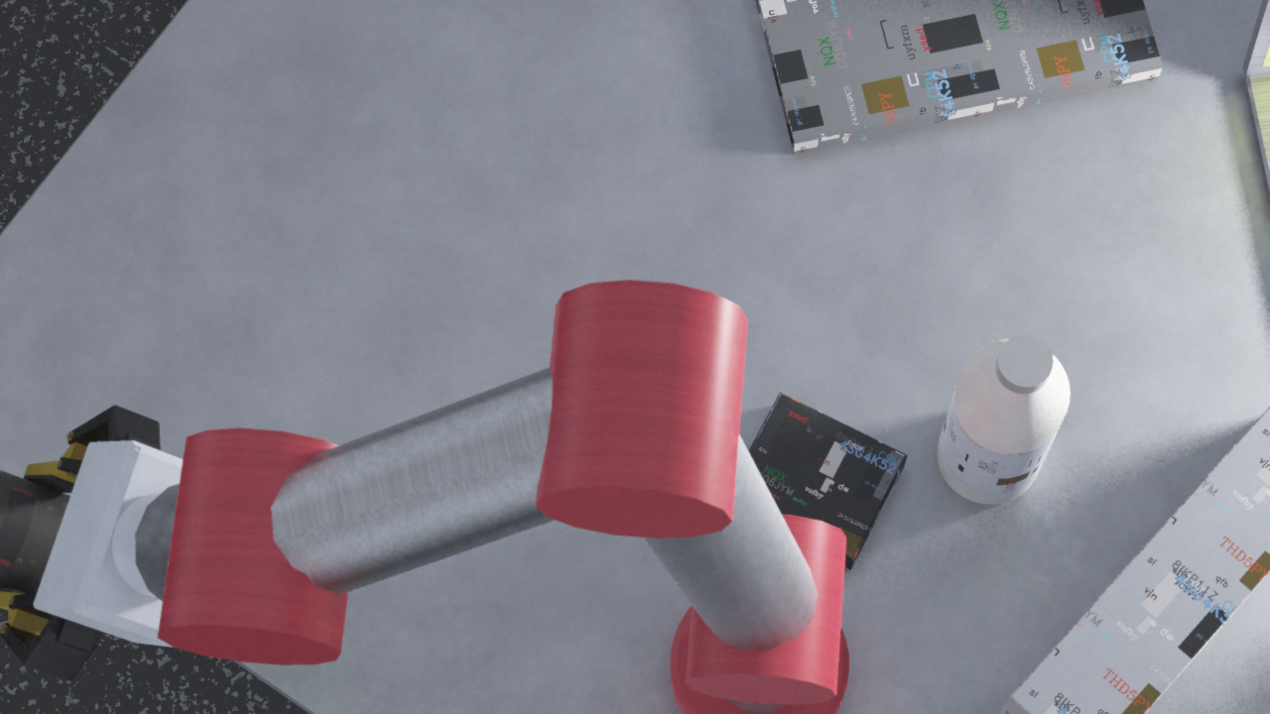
depth at the bottle at [1002, 419]: 1.48 m
the box at [825, 470] depth from viewpoint: 1.60 m
extra depth of point [529, 369] over point [80, 483]: 0.35 m
point [261, 595] depth: 1.12 m
est. distance point [80, 483] to the bottle at [1002, 419]: 0.51 m
